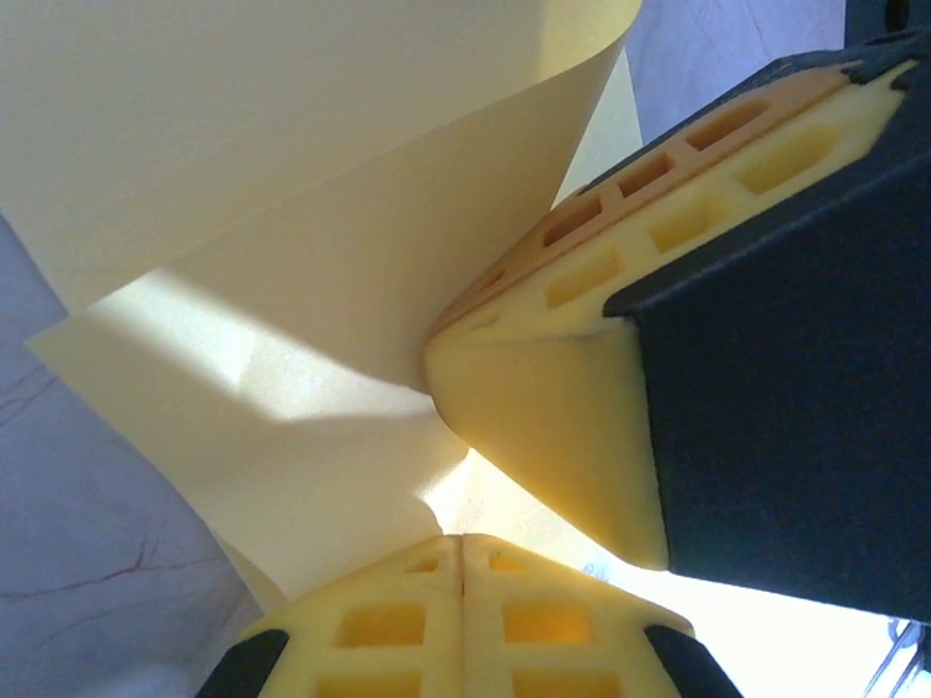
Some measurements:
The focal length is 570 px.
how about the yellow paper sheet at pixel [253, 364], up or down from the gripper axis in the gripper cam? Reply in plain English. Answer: Head up to aim at the yellow paper sheet at pixel [253, 364].
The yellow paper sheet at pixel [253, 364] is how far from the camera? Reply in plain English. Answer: The yellow paper sheet at pixel [253, 364] sits about 75 millimetres away.
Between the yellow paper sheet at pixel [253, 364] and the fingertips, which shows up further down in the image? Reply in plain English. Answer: In the image, the fingertips appear further down.
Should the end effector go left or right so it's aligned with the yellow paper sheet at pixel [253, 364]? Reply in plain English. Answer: left
